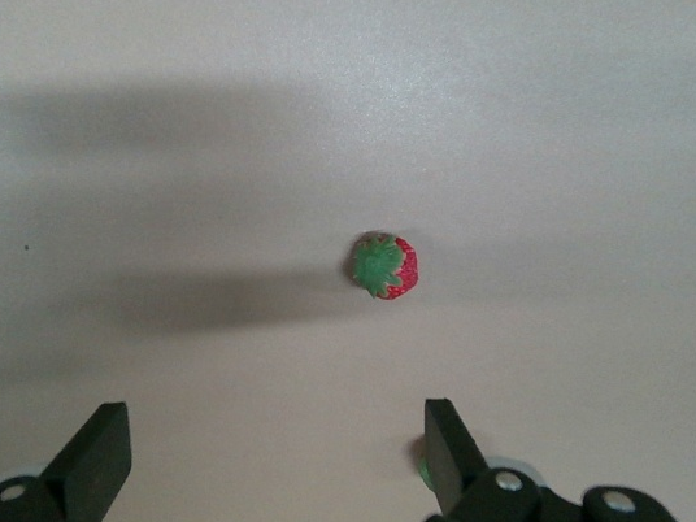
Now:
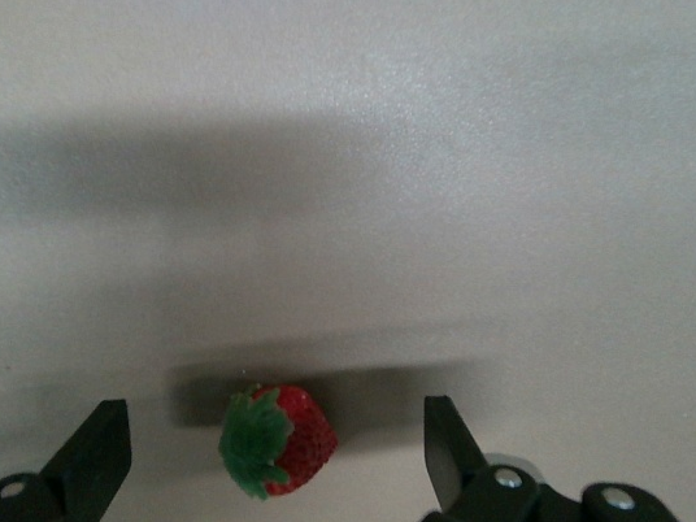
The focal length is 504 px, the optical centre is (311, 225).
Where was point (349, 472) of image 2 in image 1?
[424, 296]
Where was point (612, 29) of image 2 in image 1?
[614, 33]
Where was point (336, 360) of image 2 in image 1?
[425, 224]
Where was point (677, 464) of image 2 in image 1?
[619, 307]
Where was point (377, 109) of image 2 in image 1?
[469, 70]
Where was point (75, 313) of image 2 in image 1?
[272, 181]
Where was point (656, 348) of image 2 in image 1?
[616, 233]
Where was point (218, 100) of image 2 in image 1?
[376, 55]
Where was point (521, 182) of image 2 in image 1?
[549, 122]
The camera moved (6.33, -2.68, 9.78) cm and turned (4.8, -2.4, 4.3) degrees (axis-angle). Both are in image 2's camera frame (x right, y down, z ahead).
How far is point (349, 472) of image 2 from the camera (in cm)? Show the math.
Match in image 1: (424, 296)
Lens distortion: small
Corrected for the turn = (424, 296) rotated by (-4.8, 2.4, -4.3) degrees = (455, 331)
Parallax in y = 331 - 472 = -141 px
Pixels from centre = 331 - 225 = 106 px
Depth = (focal length × move down - pixels from centre × move ahead) / parallax = (504 × (-2.68) - 106 × 9.78) / (-141) = (-1350.72 - 1036.68) / (-141) = -2387.4 / (-141) = 16.9 cm
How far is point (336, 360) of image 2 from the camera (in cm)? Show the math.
Match in image 1: (425, 224)
Lens distortion: small
Corrected for the turn = (425, 224) rotated by (-4.8, 2.4, -4.3) degrees = (449, 257)
Parallax in x = 449 - 336 = 113 px
Pixels from centre = 449 - 311 = 138 px
Depth = (focal length × move right - pixels from centre × move ahead) / parallax = (504 × 6.33 - 138 × 9.78) / 113 = (3190.32 - 1349.64) / 113 = 1840.68 / 113 = 16.3 cm
